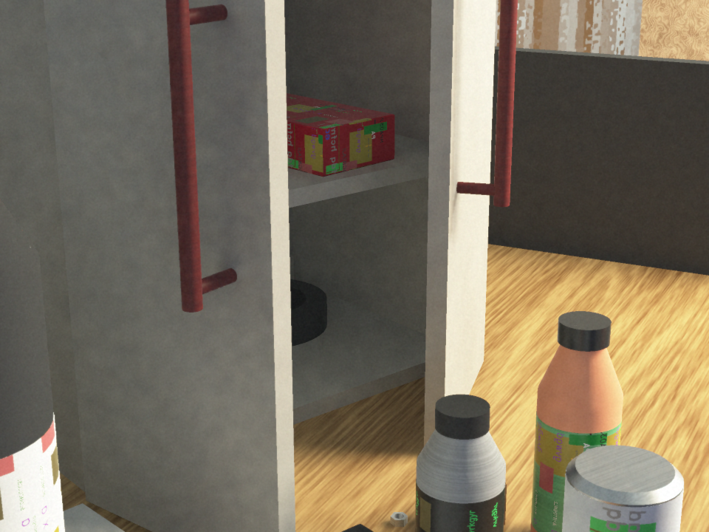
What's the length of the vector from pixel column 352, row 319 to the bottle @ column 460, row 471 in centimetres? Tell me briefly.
About 42.1 cm.
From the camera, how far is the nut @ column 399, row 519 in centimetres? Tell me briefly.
Depth: 75.7 cm.
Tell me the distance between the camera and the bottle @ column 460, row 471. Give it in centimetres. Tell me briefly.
I'd say 65.0 cm.
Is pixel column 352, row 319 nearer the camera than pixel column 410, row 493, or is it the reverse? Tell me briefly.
Pretty sure it's pixel column 410, row 493.
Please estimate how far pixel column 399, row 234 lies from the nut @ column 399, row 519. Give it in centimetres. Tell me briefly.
Close to 32.8 cm.
